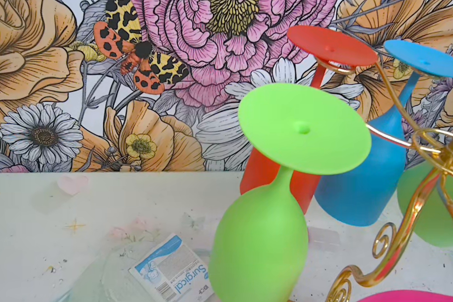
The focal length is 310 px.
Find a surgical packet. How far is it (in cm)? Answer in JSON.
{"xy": [172, 279], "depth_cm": 46.1}
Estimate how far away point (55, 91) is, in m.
0.503
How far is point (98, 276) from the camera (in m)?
0.451
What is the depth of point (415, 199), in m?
0.233
